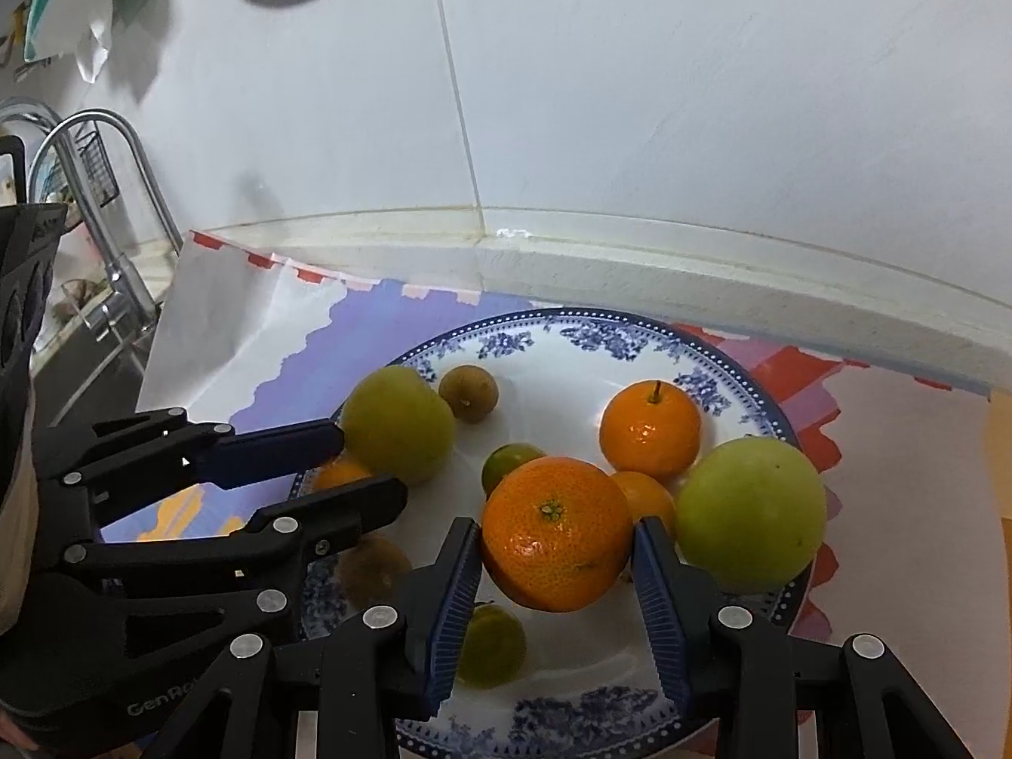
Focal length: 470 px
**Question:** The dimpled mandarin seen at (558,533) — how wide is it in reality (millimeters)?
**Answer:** 38 millimeters

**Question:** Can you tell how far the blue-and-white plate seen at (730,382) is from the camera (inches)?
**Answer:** 8.0 inches

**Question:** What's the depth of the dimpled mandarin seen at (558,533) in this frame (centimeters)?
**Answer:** 10.6 centimeters

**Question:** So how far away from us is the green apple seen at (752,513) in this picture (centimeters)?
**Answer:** 11.9 centimeters

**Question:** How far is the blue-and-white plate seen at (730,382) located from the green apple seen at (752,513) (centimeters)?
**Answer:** 9.6 centimeters

